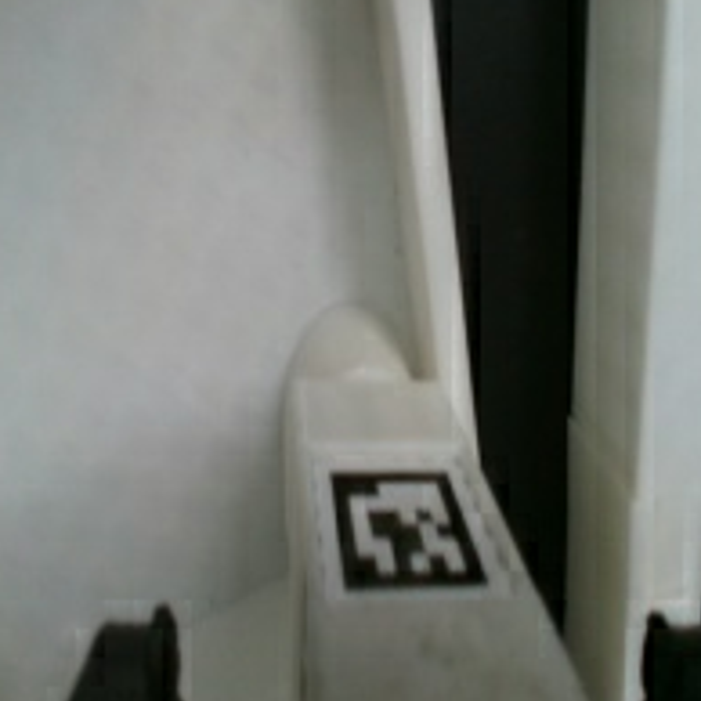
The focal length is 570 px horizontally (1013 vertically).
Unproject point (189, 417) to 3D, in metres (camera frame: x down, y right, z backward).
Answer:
(0.009, -0.039, -0.139)

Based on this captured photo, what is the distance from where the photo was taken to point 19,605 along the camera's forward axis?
0.14 meters

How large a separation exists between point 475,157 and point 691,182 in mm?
47

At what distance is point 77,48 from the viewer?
0.12 m

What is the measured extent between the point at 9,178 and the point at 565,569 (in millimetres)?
152

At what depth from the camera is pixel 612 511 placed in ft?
0.46

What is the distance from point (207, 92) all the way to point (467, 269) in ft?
0.22

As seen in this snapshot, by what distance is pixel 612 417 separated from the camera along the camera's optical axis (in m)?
0.14

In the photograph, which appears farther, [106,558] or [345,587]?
[106,558]

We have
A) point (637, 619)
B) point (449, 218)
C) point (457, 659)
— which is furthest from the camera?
point (637, 619)

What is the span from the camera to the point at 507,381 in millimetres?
151

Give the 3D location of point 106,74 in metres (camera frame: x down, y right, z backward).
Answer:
(-0.033, -0.051, -0.123)

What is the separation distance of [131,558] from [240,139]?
64 millimetres

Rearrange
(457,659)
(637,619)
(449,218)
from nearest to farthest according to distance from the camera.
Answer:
(457,659) → (449,218) → (637,619)

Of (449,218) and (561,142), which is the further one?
(561,142)

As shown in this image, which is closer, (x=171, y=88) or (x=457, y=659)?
(x=457, y=659)

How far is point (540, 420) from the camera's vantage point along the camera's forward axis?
0.15 meters

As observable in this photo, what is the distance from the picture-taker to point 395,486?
0.293 feet

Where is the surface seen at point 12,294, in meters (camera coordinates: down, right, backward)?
(-0.007, -0.074, -0.128)

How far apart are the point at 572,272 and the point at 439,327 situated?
0.05 m

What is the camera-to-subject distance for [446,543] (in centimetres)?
8.0

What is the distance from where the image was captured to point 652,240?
0.12 metres
